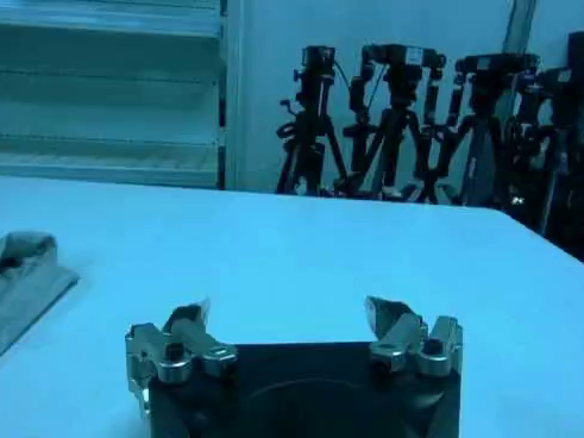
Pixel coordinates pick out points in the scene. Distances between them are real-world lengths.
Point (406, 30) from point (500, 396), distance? 1.31 meters.
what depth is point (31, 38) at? 1.06 meters.
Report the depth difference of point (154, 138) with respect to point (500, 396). 0.91 meters.
